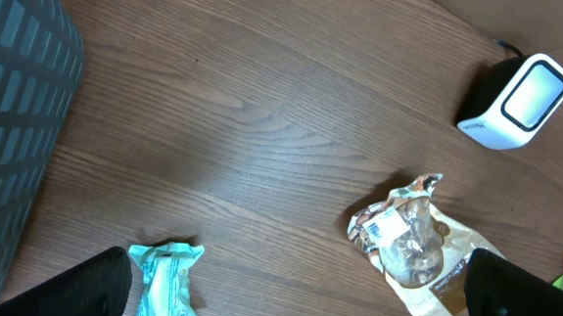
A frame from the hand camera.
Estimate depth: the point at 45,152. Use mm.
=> 325 mm
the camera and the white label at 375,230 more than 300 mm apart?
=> yes
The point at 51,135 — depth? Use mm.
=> 322 mm
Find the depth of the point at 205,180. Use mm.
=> 392 mm
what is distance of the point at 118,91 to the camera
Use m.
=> 0.363 m
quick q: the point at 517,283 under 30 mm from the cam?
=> no
